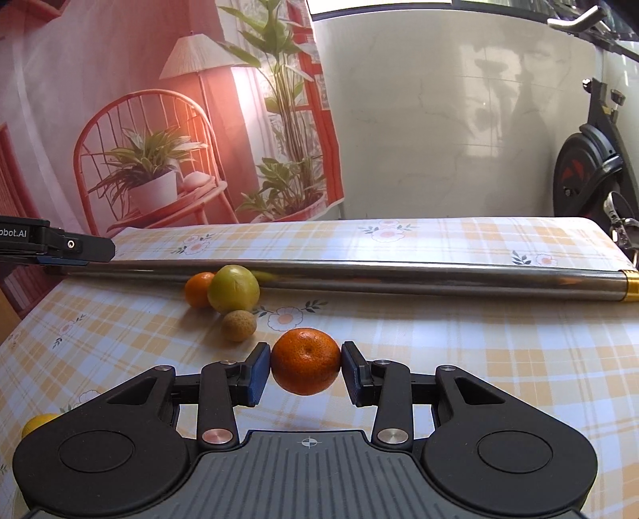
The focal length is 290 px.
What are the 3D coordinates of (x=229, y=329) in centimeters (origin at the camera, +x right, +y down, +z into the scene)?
(-6.2, 4.0, 23.3)

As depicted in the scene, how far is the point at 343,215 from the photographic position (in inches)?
50.11

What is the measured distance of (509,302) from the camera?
8.21 inches

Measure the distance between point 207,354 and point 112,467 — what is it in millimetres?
206

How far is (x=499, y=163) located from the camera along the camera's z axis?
101.9 centimetres

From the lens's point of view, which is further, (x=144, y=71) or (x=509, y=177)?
(x=509, y=177)

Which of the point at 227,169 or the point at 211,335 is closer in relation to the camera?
the point at 211,335

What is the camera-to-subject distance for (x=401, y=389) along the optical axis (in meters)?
0.08

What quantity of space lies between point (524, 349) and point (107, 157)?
853 mm

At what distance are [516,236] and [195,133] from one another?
31.10 inches

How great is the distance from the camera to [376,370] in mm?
103

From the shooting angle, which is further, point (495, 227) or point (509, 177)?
point (509, 177)

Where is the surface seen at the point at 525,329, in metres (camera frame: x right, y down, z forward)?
(0.170, 0.039, 0.183)

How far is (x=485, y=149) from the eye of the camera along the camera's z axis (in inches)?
39.95

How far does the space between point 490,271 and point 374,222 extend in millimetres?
191

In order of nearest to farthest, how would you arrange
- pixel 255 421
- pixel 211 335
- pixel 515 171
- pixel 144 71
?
pixel 255 421 < pixel 211 335 < pixel 144 71 < pixel 515 171

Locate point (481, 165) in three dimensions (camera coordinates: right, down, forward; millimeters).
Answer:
(757, -492, 1063)

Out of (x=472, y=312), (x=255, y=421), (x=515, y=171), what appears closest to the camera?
(x=255, y=421)

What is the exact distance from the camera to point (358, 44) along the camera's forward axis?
912 millimetres

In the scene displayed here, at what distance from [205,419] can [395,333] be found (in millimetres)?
180

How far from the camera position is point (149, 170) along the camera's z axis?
2.203 feet

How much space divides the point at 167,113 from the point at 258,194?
1.319 ft

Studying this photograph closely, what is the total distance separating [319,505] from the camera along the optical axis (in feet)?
0.13
